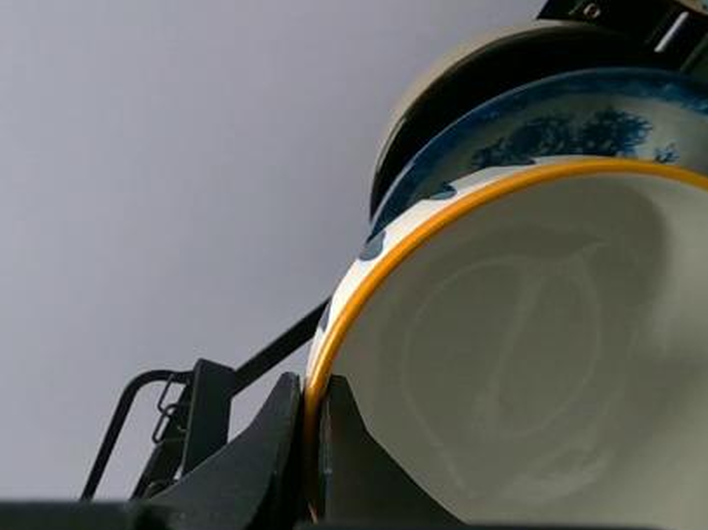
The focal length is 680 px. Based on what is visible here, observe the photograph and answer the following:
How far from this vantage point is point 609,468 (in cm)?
17.8

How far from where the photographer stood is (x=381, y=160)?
218 mm

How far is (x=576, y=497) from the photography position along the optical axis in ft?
0.58

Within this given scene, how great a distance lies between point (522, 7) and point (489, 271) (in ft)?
0.66

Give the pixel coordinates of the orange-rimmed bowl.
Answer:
[573,355]

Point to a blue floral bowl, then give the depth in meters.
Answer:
(607, 122), 0.171 meters

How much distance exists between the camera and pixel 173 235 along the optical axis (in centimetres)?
37.1

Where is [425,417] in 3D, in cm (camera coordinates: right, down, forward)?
(1.9, 4.0, 17.7)

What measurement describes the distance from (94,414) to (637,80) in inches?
15.45

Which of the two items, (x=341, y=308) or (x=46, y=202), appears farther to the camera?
(x=46, y=202)

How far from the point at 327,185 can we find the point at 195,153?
70 millimetres

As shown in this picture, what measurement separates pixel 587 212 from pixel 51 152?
279 mm

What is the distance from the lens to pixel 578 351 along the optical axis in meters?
0.18

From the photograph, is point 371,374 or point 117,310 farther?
point 117,310

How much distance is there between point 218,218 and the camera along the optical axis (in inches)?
14.52

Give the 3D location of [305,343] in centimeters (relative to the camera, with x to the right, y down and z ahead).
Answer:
(-2.4, 3.9, 34.0)

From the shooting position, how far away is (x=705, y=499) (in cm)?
16.3

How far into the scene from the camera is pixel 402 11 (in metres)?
0.32

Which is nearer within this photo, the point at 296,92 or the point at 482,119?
the point at 482,119
